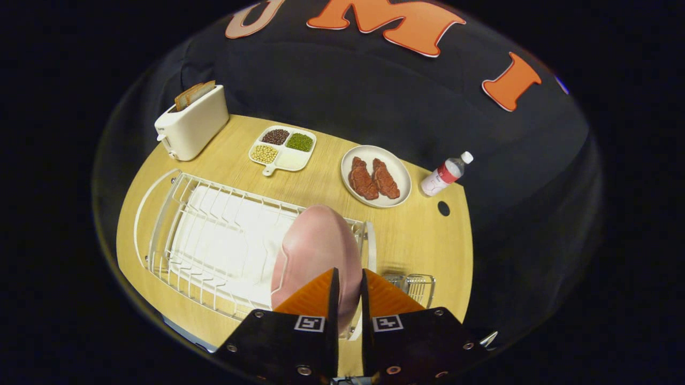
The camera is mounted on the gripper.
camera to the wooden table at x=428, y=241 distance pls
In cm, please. 40.3 cm
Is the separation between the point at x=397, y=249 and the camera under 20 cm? nope
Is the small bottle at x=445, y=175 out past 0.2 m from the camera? yep
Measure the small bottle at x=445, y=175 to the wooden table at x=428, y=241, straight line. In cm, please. 19.7 cm
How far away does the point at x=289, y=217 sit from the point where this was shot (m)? 0.321 m
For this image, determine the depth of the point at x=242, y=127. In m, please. 0.413 m
